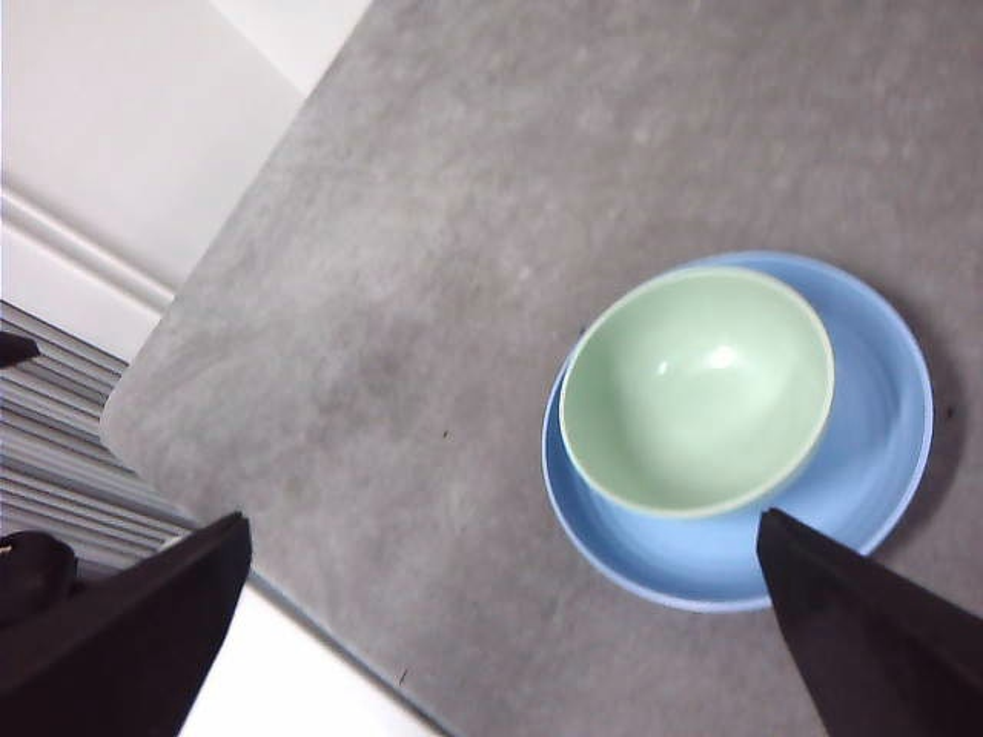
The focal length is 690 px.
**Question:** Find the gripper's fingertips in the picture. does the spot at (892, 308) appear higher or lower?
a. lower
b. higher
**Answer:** b

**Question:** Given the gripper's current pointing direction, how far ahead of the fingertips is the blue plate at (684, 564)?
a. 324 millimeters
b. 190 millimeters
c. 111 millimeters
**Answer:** b

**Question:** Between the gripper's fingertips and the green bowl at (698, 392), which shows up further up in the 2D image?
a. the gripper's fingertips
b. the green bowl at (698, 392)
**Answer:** b

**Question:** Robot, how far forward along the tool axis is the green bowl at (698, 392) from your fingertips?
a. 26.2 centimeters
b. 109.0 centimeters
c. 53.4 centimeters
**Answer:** a

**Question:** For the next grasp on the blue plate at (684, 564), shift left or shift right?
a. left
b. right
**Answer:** b

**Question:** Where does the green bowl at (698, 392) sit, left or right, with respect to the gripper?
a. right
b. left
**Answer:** a

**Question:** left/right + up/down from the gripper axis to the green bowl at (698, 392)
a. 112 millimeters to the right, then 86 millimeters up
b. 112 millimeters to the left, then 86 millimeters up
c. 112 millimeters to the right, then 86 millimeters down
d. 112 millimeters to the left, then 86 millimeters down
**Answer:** c

